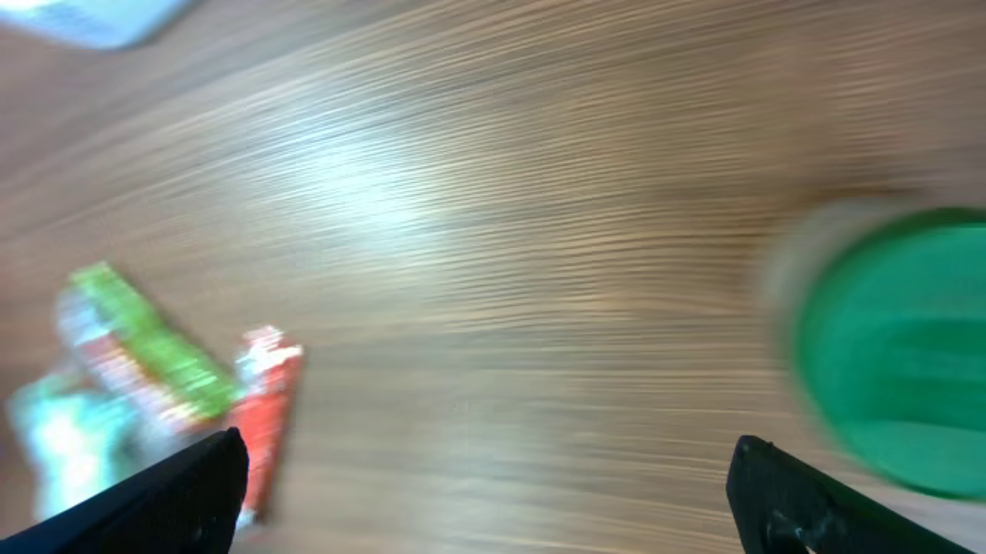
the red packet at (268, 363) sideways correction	14 centimeters to the left
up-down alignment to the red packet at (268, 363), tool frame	11 centimeters down
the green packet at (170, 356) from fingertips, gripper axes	21 centimeters to the left, then 11 centimeters down, then 20 centimeters forward
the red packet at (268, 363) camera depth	31 centimeters
